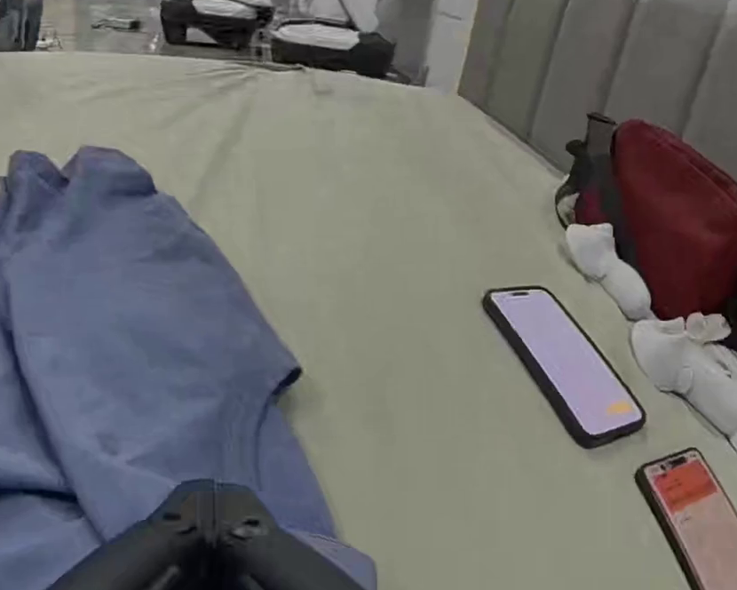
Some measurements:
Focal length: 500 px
I need to know: is the surface at (581, 242) nearer the camera than the surface at (233, 283) is?
(A) Yes
(B) No
B
Depth reading at the surface at (296, 461)?
(A) 48 centimeters
(B) 24 centimeters
(C) 190 centimeters
(D) 96 centimeters
B
So how far is the surface at (22, 138) from the surface at (292, 92)?
(A) 48 centimeters
(B) 25 centimeters
A
Range to the surface at (550, 116)?
(A) 82 centimeters
(B) 147 centimeters
(C) 46 centimeters
A
How far is the surface at (22, 138) from where the picture was taken?
(A) 22 centimeters
(B) 102 centimeters
(C) 47 centimeters
(D) 10 centimeters
C
